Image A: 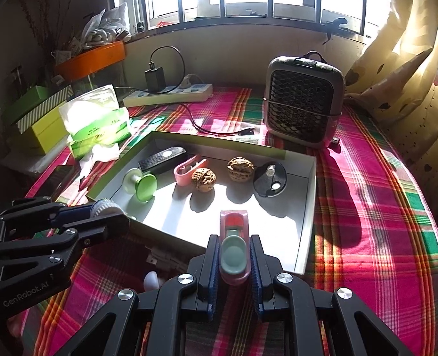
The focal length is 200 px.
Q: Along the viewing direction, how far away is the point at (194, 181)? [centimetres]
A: around 22.0 centimetres
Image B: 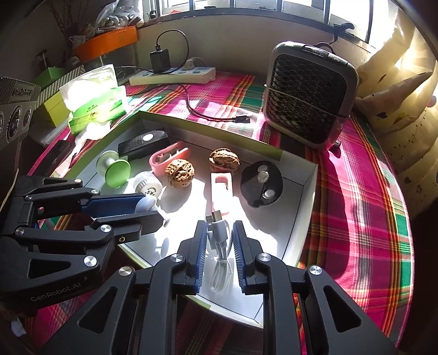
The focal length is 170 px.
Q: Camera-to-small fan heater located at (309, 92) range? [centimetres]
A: around 15.2 centimetres
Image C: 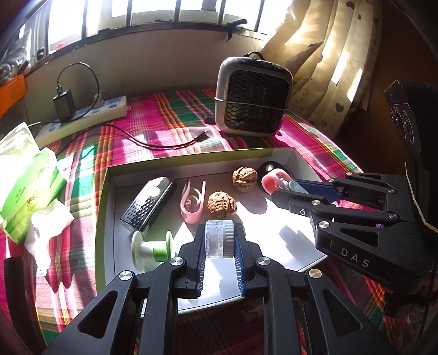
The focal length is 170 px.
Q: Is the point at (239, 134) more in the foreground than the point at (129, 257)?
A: no
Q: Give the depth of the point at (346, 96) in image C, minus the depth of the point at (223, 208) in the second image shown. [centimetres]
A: 42.0 centimetres
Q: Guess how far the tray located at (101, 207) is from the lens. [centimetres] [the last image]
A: around 12.5 centimetres
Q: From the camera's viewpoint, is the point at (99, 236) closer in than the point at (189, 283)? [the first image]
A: no
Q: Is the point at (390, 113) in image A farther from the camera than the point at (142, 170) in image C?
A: yes
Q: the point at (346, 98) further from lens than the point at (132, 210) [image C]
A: yes
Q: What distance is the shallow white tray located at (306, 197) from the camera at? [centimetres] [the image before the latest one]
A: around 13.7 centimetres
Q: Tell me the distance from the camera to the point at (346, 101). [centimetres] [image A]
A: around 41.8 centimetres
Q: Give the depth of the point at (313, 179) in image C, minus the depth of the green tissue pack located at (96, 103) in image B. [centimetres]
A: -6.4 centimetres
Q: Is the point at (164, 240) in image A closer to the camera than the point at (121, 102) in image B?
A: yes
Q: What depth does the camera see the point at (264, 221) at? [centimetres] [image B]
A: around 14.5 centimetres
